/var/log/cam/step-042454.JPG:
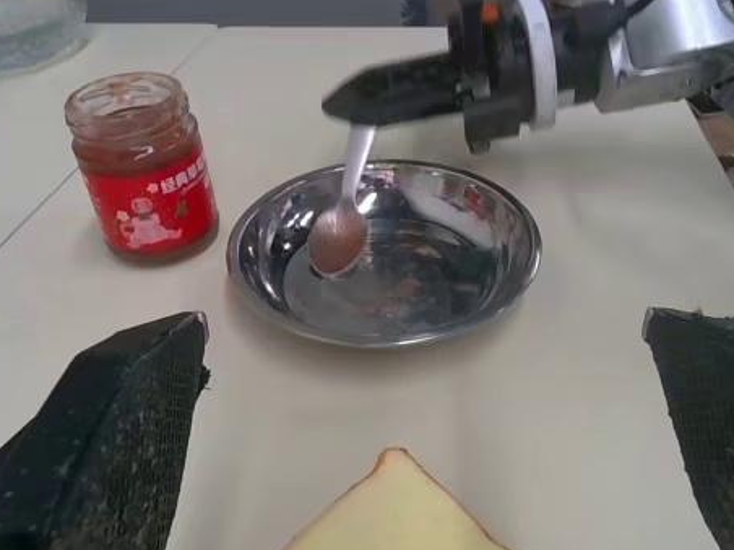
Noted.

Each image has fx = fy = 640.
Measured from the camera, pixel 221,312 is 288 mm away.
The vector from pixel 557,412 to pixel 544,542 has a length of 53 mm.
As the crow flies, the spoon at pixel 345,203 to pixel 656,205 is 166 mm.
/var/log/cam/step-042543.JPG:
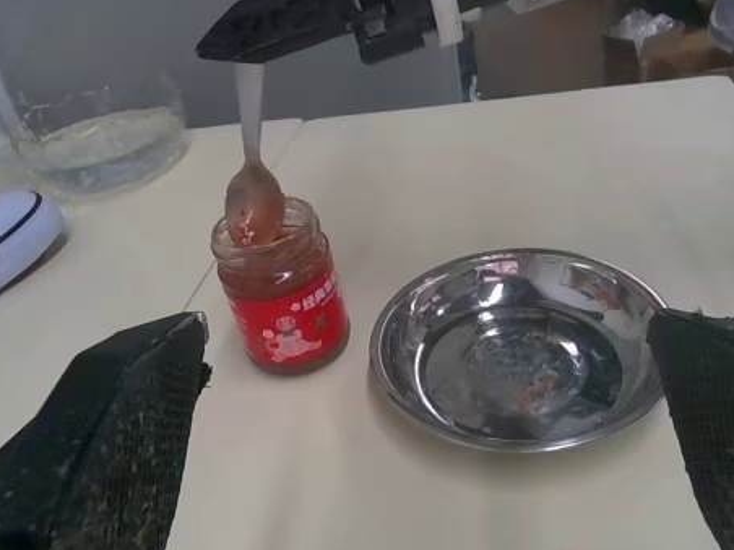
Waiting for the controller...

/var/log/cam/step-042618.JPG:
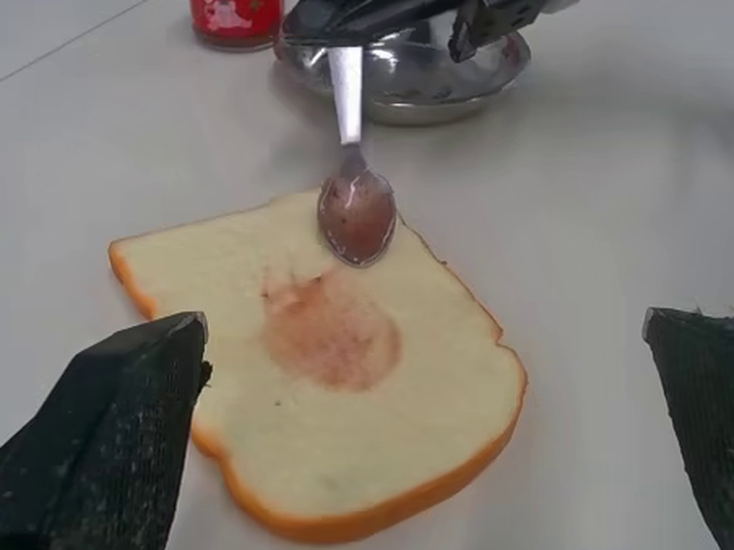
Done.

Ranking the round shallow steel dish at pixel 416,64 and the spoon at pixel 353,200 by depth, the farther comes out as the round shallow steel dish.
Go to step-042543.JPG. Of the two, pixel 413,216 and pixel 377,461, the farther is pixel 413,216.
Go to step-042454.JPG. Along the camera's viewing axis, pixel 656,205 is 341 mm out.
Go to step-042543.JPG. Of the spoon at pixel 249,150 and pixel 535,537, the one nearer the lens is pixel 535,537.
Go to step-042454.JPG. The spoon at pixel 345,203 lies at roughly 321 mm from the camera.
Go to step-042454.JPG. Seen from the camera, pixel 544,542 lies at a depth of 195 mm.
